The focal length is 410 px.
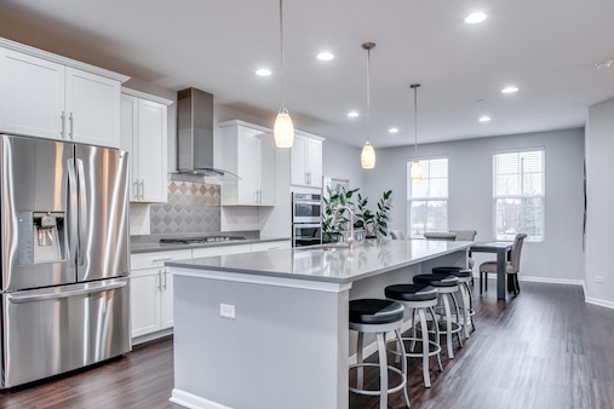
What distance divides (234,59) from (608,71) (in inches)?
150

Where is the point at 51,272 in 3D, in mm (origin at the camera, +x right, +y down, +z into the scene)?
(-1887, 510, 3088)

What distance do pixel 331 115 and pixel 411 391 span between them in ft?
13.8

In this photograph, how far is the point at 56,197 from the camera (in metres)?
3.12

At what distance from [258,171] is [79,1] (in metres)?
2.95

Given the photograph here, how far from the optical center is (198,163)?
4.76 meters

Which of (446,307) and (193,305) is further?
(446,307)

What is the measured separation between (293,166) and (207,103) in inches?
57.6

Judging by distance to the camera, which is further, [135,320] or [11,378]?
[135,320]

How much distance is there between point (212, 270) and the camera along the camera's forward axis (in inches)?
96.9

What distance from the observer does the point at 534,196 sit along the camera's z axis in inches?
286

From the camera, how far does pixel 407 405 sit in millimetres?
2520

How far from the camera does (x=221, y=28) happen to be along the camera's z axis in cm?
333

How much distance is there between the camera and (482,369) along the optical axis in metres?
3.15

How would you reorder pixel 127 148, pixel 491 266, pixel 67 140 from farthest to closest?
pixel 491 266 → pixel 127 148 → pixel 67 140

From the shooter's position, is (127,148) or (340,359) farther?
(127,148)

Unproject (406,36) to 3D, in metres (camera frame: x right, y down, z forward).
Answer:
(0.82, -1.38, 3.42)

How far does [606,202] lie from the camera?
17.0 feet

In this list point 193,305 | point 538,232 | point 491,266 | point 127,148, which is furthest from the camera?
point 538,232

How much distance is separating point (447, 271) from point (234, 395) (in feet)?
8.39

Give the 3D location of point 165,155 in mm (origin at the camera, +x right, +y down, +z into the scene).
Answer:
(-1517, -521, 4494)

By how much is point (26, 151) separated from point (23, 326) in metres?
1.23

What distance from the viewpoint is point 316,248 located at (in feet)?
12.3
